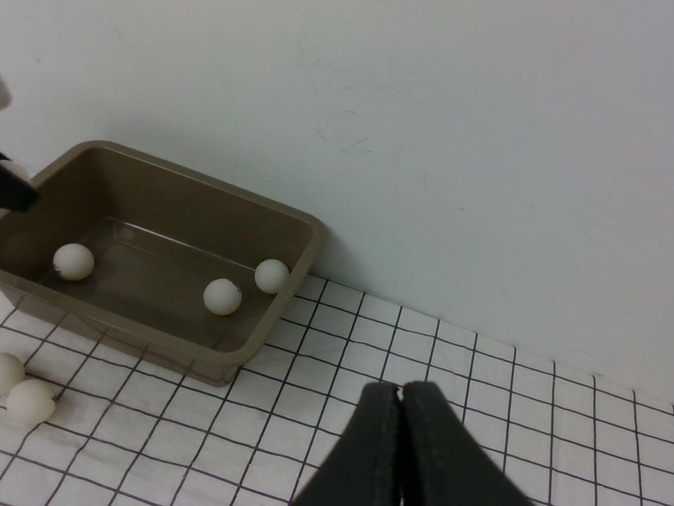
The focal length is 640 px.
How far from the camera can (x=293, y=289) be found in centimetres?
65.2

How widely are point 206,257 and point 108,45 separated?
0.257 metres

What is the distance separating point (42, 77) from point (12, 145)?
138mm

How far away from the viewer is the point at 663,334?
2.181 ft

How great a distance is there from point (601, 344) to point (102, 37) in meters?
0.632

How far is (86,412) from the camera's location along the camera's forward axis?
623mm

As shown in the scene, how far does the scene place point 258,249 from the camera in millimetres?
768

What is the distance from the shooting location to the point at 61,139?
2.649ft

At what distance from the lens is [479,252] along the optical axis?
0.684m

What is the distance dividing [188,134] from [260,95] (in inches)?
4.52

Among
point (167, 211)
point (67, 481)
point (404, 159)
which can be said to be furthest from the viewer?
point (167, 211)

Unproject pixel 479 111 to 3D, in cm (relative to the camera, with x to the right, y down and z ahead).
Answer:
(13.0, -13.0, 58.0)

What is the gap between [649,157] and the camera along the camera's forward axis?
1.800ft

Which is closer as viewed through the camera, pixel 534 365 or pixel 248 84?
pixel 248 84

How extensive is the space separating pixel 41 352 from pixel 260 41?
380 millimetres

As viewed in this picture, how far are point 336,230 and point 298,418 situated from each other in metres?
0.218

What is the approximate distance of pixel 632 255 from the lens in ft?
2.025

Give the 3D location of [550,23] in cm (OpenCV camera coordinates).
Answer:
(17.2, -18.5, 50.8)

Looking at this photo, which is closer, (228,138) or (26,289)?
(26,289)

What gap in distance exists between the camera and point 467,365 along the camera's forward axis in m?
0.726

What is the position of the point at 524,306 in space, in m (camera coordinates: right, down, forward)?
(0.213, 0.061, 0.709)

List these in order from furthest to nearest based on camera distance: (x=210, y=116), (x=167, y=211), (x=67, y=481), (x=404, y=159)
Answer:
(x=167, y=211), (x=210, y=116), (x=404, y=159), (x=67, y=481)
